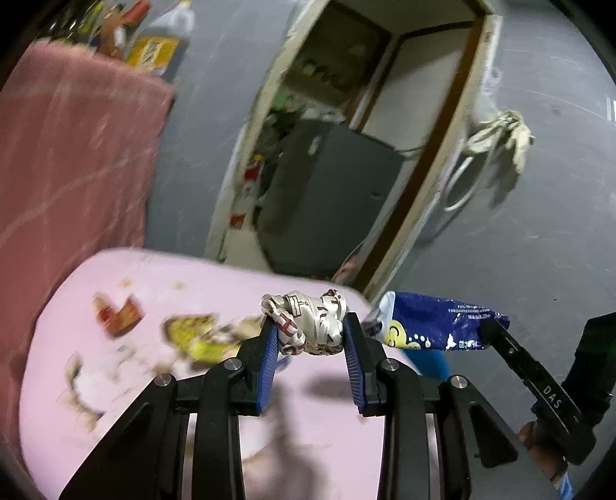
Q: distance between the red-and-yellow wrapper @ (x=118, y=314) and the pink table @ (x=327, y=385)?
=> 21.4 centimeters
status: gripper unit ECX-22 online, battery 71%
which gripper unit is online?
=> Unit ECX-22.
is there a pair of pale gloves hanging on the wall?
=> Yes, pale gloves are hanging on the grey wall at the right.
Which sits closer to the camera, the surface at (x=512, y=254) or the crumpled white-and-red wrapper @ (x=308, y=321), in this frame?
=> the crumpled white-and-red wrapper @ (x=308, y=321)
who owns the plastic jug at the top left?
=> Can't tell from the photo.
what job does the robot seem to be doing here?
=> Clearing wrappers off a table.
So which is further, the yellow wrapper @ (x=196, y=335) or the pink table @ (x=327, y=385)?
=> the pink table
